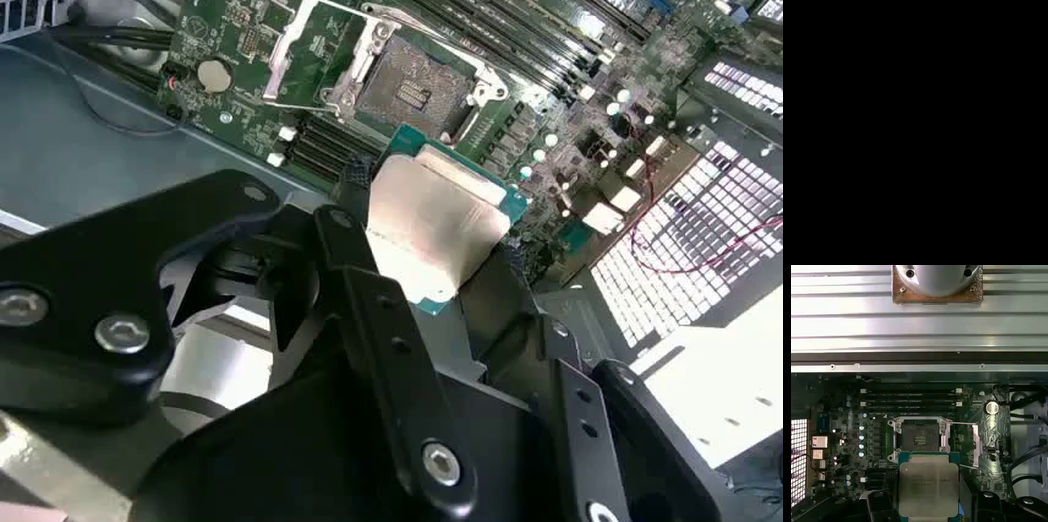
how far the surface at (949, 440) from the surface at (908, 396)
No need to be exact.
Approx. 10cm

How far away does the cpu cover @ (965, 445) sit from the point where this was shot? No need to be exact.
Approx. 34cm

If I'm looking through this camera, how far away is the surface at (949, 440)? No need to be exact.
Approx. 34cm

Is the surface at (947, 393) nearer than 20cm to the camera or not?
Nope

